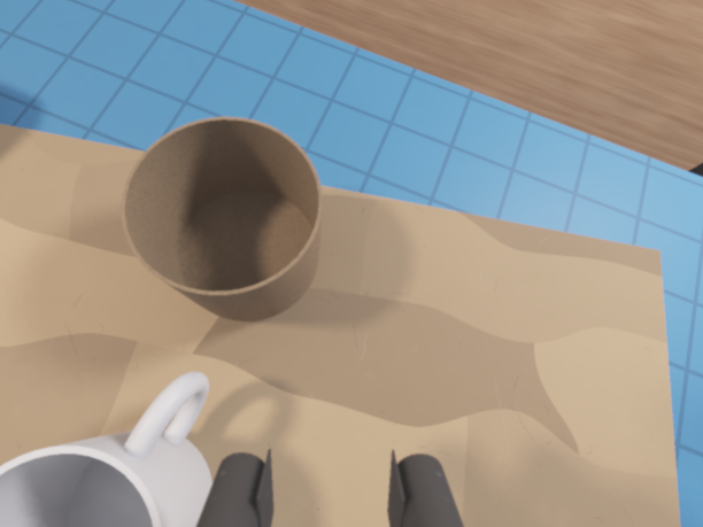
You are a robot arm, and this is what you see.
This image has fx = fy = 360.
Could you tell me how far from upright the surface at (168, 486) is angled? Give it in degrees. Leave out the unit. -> 1
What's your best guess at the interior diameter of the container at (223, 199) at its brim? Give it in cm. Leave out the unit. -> 8.2
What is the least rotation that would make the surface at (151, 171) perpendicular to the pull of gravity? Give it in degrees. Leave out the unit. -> 90
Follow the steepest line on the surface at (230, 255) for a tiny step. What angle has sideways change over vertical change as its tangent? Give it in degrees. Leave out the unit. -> 90
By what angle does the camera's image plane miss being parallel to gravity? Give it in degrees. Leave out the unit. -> 70
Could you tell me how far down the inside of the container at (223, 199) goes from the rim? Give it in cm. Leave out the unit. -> 6.3
